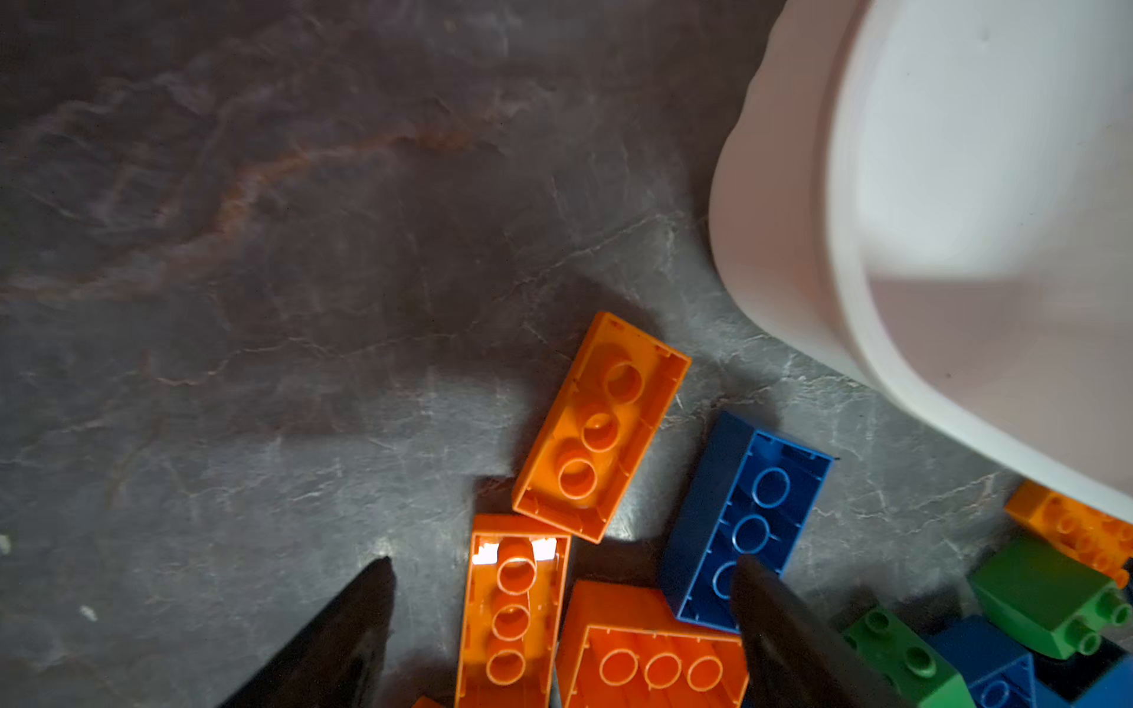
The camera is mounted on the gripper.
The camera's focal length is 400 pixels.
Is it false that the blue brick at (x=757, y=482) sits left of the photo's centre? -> yes
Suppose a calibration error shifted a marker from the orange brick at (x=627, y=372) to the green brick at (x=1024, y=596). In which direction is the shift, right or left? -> right
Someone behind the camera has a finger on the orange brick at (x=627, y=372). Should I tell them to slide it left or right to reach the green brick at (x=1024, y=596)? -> right
